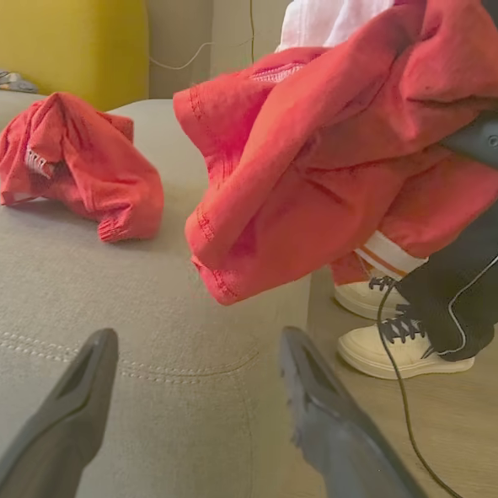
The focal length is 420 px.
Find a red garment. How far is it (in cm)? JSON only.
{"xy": [68, 158], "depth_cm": 37.7}
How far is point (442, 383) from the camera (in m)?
0.823
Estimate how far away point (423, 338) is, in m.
0.807
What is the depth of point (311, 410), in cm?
8.3
